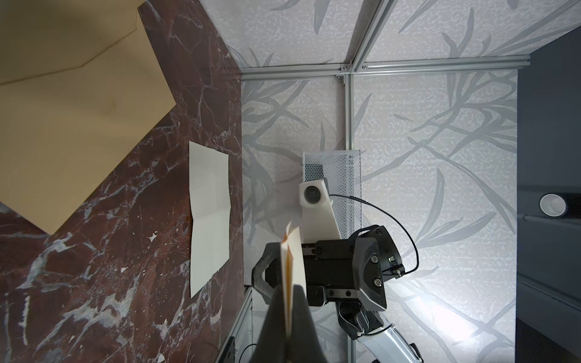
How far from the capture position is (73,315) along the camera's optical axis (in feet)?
0.572

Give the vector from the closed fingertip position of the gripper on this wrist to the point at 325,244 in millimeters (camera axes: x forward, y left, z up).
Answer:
(153, -44, -23)

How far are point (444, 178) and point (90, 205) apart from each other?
0.903m

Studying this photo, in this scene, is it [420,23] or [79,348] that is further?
[420,23]

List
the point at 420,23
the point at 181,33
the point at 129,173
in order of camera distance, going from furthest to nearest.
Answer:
1. the point at 420,23
2. the point at 181,33
3. the point at 129,173

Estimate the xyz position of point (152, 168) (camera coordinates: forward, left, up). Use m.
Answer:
(0.268, 0.181, 0.015)

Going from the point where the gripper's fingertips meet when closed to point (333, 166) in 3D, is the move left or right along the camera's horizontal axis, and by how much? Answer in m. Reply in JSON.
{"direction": "right", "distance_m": 0.152}

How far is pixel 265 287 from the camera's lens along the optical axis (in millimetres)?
202

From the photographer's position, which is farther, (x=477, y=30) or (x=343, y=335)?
(x=343, y=335)

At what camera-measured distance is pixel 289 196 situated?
0.754m

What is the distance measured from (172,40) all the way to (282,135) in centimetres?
46.9

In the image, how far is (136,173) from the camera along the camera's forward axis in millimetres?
243

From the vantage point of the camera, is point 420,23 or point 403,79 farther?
point 403,79

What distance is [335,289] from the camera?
241 mm

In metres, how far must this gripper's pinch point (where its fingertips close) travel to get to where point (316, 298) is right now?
0.162

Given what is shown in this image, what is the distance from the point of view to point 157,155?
278mm

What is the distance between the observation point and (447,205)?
0.717 metres

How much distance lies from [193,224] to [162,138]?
14.8 centimetres

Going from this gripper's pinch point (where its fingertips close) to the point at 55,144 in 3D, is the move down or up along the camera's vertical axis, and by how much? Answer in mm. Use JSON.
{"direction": "up", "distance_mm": 78}

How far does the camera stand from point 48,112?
158mm

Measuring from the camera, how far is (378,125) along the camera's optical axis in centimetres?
72.9

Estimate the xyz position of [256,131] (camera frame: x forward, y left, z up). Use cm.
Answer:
(75.6, 12.1, 17.0)

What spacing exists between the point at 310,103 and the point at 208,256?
57.2cm

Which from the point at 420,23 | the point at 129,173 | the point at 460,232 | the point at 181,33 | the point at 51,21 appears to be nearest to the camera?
the point at 51,21

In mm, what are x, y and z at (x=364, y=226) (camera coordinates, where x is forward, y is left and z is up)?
(737, -272, -156)

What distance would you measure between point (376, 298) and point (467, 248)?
77.2 centimetres

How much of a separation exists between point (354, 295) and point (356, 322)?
10.1 cm
